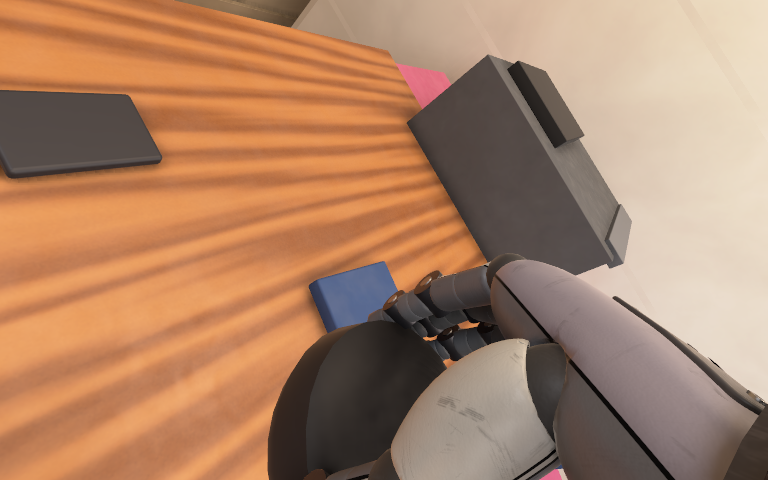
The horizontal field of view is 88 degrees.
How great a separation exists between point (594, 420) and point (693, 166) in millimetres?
1368

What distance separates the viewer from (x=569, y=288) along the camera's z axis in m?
0.089

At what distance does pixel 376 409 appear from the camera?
0.423 feet

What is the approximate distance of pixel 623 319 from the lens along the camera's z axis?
2.95 inches

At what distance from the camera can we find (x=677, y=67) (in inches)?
42.61

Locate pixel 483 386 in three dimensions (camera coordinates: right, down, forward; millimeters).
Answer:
(19, 27, 75)

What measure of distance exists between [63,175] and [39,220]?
0.055 metres

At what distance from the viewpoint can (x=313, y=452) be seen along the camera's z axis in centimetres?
11.5

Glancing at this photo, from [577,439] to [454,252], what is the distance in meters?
0.814

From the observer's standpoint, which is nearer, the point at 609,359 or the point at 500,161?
the point at 609,359

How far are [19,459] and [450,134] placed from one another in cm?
86.2

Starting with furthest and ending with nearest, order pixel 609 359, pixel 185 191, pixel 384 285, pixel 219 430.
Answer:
pixel 384 285, pixel 185 191, pixel 219 430, pixel 609 359

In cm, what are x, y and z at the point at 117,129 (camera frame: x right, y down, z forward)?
(-29.2, -12.1, 43.7)

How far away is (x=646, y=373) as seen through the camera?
0.202 ft

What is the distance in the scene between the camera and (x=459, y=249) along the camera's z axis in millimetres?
888

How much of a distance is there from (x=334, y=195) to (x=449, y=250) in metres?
0.307

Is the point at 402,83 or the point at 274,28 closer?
the point at 274,28

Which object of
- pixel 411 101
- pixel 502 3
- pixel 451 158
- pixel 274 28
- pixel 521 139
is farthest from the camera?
pixel 502 3

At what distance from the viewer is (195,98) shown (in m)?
0.551

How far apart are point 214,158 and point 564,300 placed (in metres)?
0.531

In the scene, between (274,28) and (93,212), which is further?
(274,28)

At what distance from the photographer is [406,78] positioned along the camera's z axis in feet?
3.693

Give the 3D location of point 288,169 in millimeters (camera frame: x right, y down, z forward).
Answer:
(-148, -109, 619)
